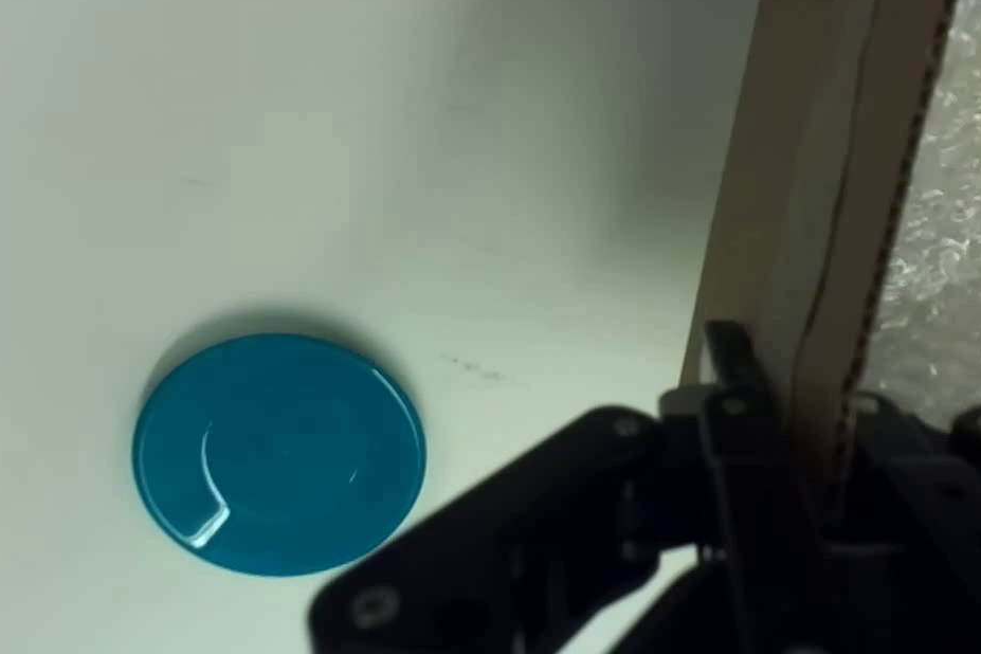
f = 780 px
In reality, the blue plate is 4 in wide.
